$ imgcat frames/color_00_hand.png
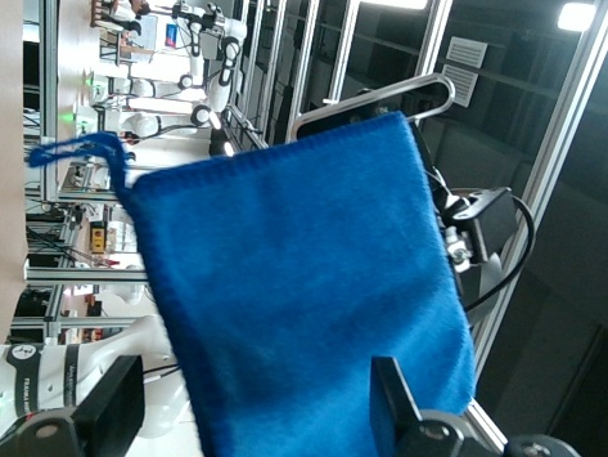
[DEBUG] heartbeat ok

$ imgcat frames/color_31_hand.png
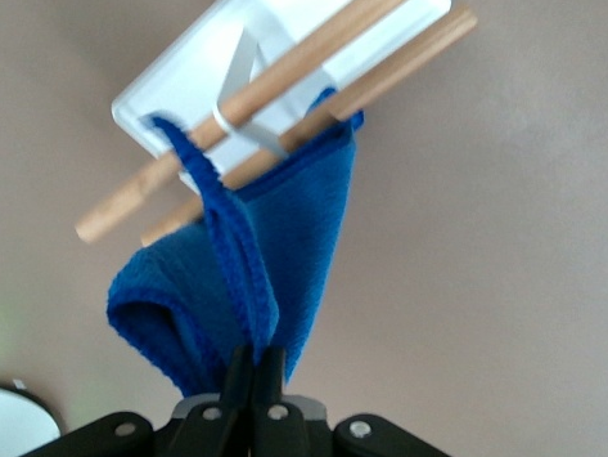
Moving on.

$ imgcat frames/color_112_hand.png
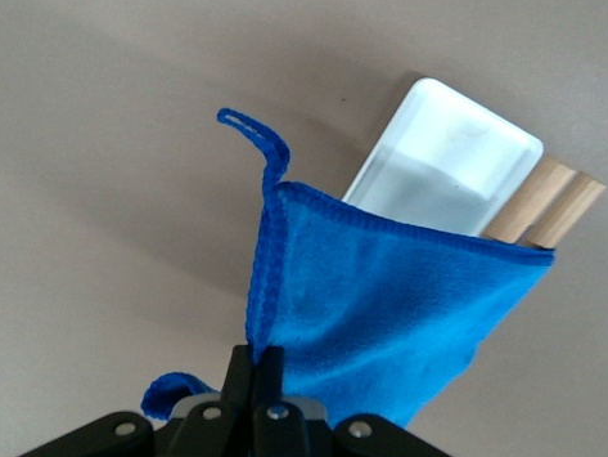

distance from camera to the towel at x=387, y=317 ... 230 millimeters
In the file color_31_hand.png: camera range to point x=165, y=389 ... 593 millimeters
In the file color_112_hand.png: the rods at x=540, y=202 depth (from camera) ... 274 millimeters
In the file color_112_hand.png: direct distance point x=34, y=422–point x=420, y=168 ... 407 millimeters
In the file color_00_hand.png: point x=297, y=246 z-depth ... 161 millimeters
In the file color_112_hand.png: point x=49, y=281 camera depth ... 390 millimeters
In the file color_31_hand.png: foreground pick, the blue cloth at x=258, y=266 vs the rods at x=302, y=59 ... the blue cloth
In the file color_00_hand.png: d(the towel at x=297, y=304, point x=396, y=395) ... 43 millimeters
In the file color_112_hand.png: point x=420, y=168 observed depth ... 359 millimeters
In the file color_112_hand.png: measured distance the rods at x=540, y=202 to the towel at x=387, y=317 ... 115 millimeters
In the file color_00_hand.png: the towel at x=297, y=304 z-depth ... 159 millimeters
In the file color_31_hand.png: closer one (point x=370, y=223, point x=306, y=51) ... point x=306, y=51
